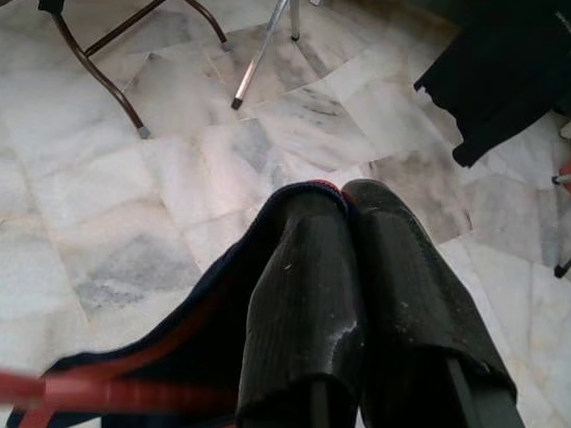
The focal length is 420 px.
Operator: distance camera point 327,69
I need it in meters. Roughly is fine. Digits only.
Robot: 1.36
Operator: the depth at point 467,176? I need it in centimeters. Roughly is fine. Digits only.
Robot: 128
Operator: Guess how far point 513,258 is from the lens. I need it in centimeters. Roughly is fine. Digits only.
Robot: 116
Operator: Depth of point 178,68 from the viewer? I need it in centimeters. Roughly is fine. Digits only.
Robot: 116
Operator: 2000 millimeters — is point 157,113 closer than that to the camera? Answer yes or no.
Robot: Yes
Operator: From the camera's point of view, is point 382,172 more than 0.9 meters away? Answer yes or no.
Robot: Yes
